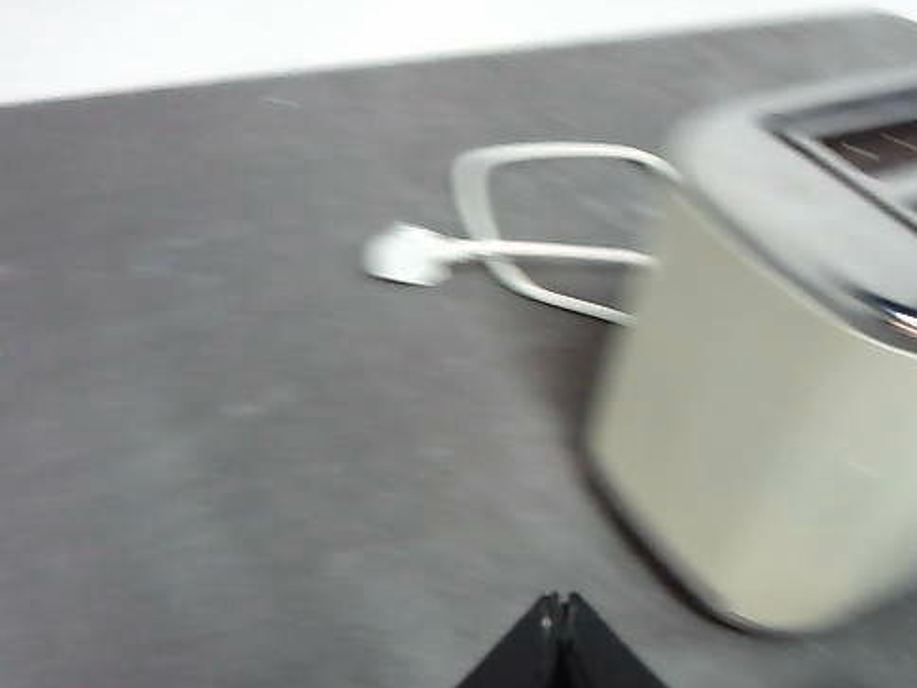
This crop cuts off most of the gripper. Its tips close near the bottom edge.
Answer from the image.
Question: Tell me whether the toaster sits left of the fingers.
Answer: no

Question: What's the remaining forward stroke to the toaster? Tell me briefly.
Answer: 0.140 meters in the pointing direction.

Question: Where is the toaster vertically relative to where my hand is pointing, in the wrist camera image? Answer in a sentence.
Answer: That's 0.012 meters up, gripper frame.

